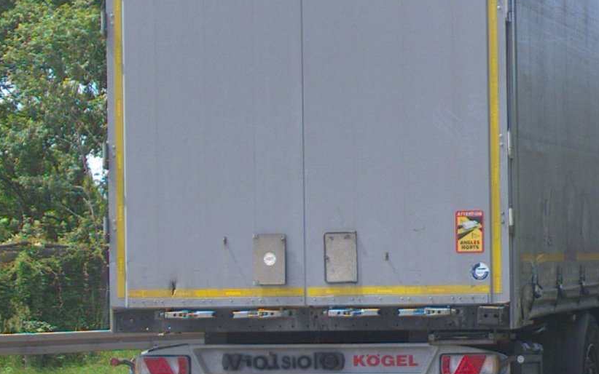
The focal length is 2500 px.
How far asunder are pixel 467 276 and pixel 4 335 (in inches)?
903

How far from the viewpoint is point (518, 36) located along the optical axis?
1457 centimetres

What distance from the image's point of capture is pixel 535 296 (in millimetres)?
14468

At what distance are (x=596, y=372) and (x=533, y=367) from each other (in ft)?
7.28

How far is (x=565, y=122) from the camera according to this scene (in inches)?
594

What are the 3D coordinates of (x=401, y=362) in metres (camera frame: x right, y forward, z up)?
(0.61, 14.81, -1.04)

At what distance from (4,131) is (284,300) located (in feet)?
116

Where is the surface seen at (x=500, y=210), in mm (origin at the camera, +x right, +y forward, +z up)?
(1160, 14407, -135)

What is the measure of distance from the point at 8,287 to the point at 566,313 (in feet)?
77.6

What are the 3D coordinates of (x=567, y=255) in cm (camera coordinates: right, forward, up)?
(160, 1484, -41)

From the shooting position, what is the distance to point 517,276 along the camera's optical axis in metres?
14.4

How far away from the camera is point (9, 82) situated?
5150 centimetres

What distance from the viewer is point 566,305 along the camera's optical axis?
1535cm

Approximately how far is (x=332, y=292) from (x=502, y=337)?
1.07 m

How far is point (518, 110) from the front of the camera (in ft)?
47.6

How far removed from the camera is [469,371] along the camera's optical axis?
14.6 metres

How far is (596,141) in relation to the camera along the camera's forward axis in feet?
53.7

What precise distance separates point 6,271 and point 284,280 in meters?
23.5
